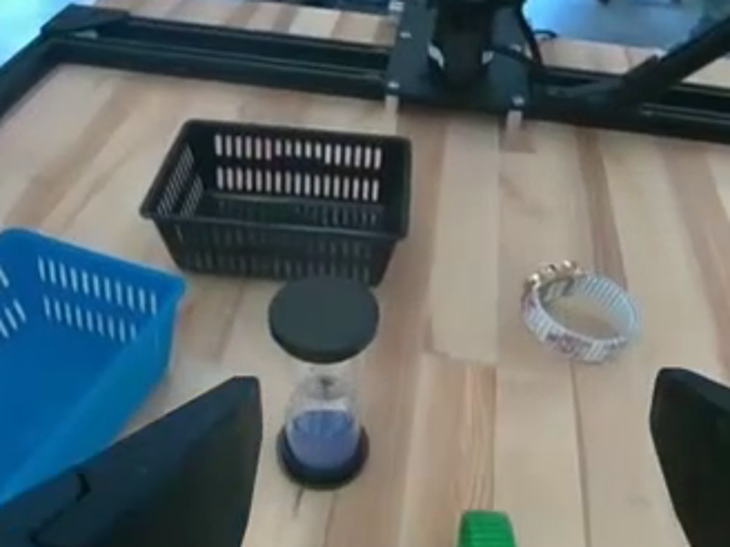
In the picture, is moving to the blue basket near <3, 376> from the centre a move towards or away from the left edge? Towards.
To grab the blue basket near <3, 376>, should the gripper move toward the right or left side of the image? Left.
